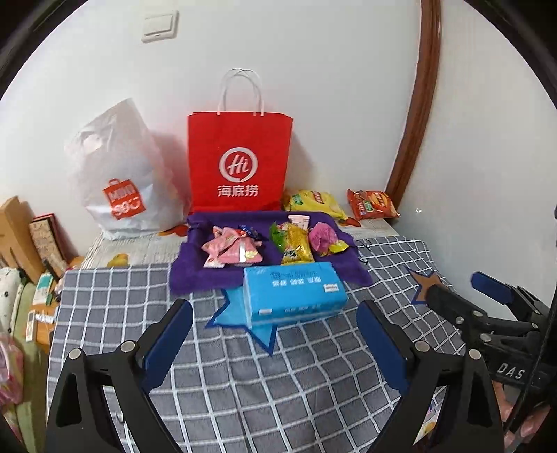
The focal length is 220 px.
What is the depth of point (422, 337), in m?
0.300
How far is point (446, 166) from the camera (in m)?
0.483
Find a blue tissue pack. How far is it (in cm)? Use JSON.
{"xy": [294, 291], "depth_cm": 31.4}
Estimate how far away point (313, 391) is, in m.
0.235
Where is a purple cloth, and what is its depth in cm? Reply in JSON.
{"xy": [188, 275], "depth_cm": 34.2}
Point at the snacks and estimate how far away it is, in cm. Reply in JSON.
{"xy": [294, 242], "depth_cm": 40.2}
